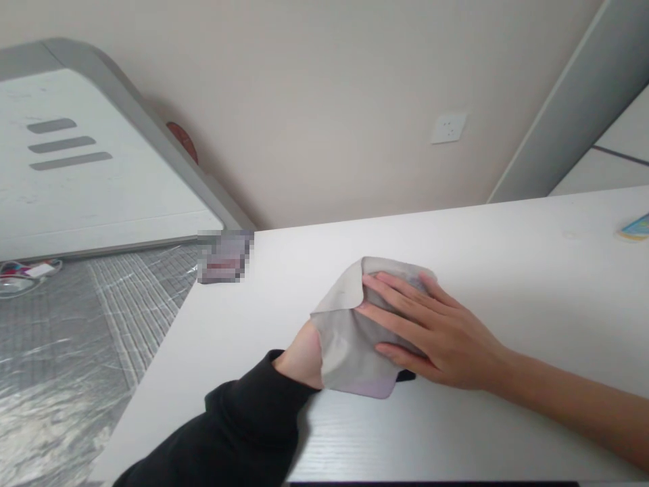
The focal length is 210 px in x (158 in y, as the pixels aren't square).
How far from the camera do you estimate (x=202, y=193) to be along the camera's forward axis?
0.65 meters

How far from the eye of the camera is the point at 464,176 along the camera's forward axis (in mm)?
715

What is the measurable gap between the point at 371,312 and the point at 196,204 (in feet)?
2.26

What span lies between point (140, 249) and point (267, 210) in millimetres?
528

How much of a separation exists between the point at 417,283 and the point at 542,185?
79.4cm

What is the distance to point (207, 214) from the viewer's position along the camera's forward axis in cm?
70.0

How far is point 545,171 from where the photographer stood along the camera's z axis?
62.7cm

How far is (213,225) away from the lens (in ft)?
2.41

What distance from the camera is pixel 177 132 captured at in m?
0.61

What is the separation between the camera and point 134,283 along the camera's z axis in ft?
2.33

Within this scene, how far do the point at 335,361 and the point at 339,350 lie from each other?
1.1 cm

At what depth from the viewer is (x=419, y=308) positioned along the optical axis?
18.8cm

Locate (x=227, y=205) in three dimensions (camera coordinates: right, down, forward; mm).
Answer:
(-306, -161, 712)

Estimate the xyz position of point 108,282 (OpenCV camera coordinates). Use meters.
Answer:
(-0.695, 0.168, 0.740)

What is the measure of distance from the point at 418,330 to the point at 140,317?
72.4 cm

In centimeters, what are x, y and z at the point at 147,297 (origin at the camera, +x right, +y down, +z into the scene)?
(-50.8, 20.8, 65.0)

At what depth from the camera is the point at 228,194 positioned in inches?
27.92
